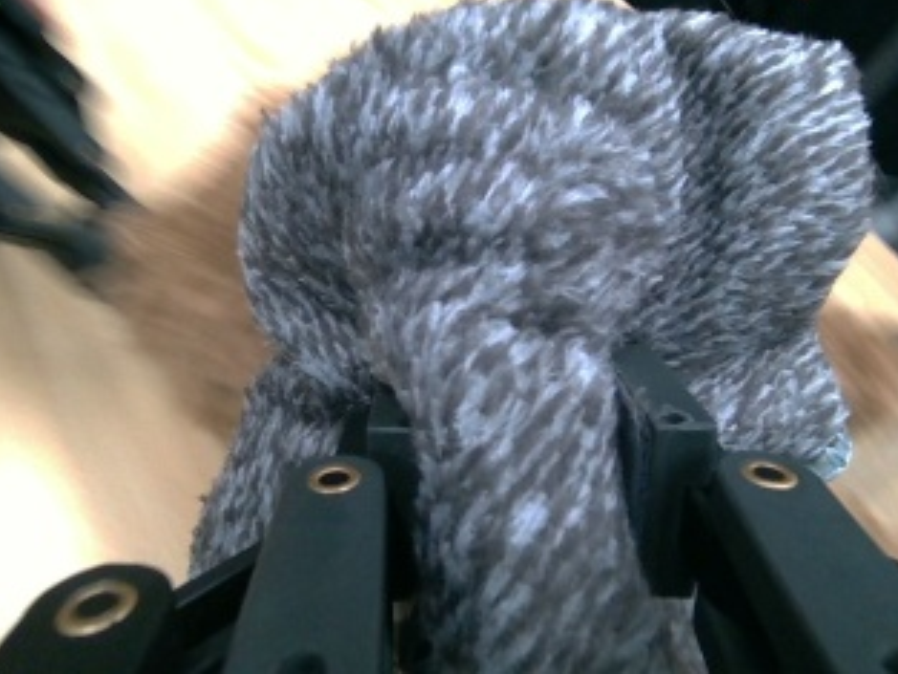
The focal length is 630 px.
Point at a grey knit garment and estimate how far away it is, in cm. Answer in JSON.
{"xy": [569, 230], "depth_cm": 8.3}
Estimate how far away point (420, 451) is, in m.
0.076
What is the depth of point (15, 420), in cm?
20.4
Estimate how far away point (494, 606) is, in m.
0.069
